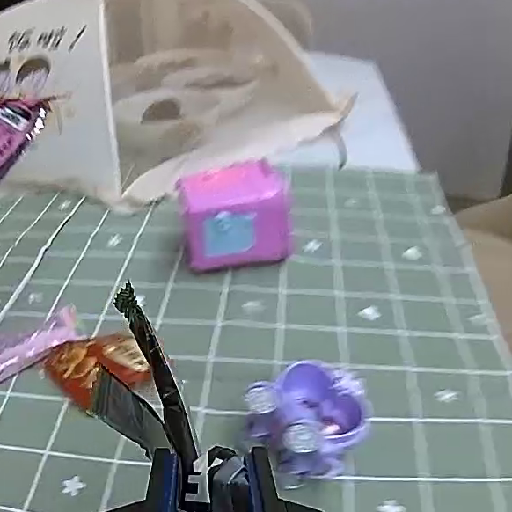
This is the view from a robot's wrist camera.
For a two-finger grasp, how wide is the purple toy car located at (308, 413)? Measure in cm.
7.7
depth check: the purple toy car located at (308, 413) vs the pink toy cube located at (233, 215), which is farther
pink toy cube
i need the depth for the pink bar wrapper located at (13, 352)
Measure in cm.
40.5
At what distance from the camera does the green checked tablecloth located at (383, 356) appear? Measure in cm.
40.0
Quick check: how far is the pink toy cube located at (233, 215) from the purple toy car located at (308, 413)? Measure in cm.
20.7
